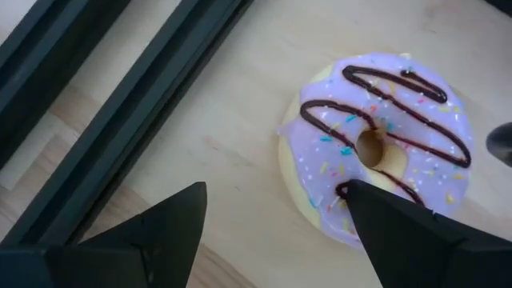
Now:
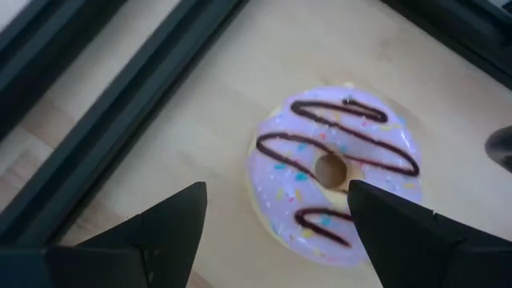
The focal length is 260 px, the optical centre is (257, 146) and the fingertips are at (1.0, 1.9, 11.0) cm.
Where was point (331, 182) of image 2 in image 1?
[369, 161]
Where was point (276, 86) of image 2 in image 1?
[305, 62]
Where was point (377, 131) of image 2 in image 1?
[433, 111]
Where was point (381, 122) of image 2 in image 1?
[439, 102]
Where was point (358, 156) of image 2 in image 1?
[404, 136]
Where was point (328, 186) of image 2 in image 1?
[367, 165]
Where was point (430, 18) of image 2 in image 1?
out of view
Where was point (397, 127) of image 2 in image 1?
[455, 110]
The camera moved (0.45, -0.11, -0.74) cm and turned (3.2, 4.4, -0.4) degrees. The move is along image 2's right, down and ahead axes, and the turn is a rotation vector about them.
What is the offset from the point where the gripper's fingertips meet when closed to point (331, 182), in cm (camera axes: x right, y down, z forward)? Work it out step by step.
Same point in image 1: (369, 161)
Lens distortion: small
Corrected for the turn = (369, 161) rotated by (-3.2, -4.4, 0.4) degrees = (346, 176)
Parallax in x = 346 - 331 = 15 px
Pixels from centre = 346 - 257 = 89 px
Depth = (focal length * move right - pixels from centre * move ahead) / parallax = (260 * 0.45 - 89 * (-0.74)) / 15 = (117 - (-65.86)) / 15 = 182.86 / 15 = 12.2 cm
Right of the camera = (x - centre x) * depth / focal length = (331 - 257) * 12.2 / 260 = 3.5 cm
Down from the camera = (y - centre y) * depth / focal length = (182 - 146) * 12.2 / 260 = 1.7 cm
From the fingertips = (right, down, depth) - fingertips = (3.5, 1.7, 12.2) - (1.0, 1.9, 11.0) = (2.5, -0.2, 1.2) cm
Is that point where the fingertips would close? maybe
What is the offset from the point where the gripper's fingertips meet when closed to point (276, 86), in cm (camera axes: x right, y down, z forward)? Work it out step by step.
Same point in image 1: (305, 62)
Lens distortion: small
Corrected for the turn = (305, 62) rotated by (-3.2, -4.4, 0.4) degrees = (285, 79)
Parallax in x = 285 - 276 = 9 px, too small to triangulate
Depth by eye ≈ 14.9 cm
Right of the camera = (x - centre x) * depth / focal length = (276 - 257) * 14.9 / 260 = 1.1 cm
Down from the camera = (y - centre y) * depth / focal length = (86 - 146) * 14.9 / 260 = -3.4 cm
From the fingertips = (right, down, depth) - fingertips = (1.1, -3.4, 14.9) - (1.0, 1.9, 11.0) = (0.1, -5.3, 3.9) cm
Is that point where the fingertips would close? no
